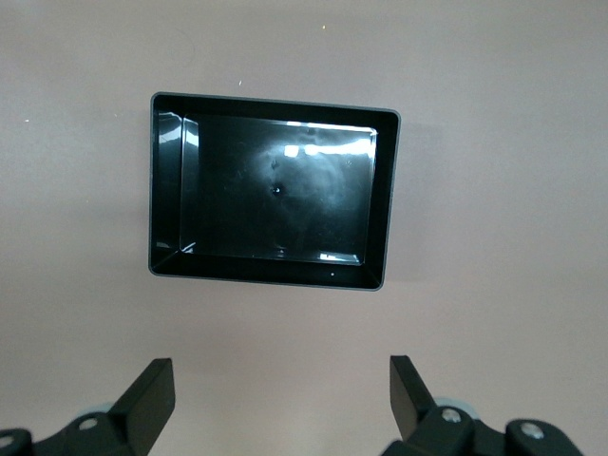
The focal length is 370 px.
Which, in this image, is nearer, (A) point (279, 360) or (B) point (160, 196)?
(B) point (160, 196)

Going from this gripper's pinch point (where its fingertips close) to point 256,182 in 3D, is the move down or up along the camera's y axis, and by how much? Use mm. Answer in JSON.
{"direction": "up", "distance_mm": 134}

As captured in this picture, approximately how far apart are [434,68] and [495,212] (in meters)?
0.25

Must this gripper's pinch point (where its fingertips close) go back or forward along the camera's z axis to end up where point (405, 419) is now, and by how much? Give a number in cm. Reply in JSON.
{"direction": "back", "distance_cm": 3.8}

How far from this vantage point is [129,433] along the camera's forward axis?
113 millimetres

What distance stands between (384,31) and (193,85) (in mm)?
301

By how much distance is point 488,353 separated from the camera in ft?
2.06

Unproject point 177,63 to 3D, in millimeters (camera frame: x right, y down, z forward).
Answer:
(-197, -254, 558)

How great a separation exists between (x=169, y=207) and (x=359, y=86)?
0.34 m

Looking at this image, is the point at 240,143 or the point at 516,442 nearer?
the point at 516,442

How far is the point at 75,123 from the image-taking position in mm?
569

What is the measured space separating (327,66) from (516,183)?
352 millimetres

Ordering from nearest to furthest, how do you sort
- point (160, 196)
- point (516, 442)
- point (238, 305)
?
point (516, 442) → point (160, 196) → point (238, 305)

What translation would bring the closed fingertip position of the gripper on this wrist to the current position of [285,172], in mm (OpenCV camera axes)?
(-22, -150, 419)

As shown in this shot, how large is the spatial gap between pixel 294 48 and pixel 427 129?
23.9 centimetres

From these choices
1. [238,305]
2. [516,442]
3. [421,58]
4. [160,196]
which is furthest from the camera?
[238,305]

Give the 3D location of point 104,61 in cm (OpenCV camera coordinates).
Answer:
(-30.9, -25.7, 55.6)

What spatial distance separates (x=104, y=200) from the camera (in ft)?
1.93

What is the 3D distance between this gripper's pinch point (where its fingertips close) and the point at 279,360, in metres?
0.49

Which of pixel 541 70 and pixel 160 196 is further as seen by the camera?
pixel 541 70

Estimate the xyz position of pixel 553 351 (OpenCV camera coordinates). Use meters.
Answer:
(0.425, 0.211, 0.626)

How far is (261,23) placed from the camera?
0.55 meters

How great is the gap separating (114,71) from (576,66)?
27.79 inches

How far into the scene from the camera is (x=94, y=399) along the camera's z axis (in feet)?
2.10

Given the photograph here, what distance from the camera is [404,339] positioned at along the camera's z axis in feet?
2.04

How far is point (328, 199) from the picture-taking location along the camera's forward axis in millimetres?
589

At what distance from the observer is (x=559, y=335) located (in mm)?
621
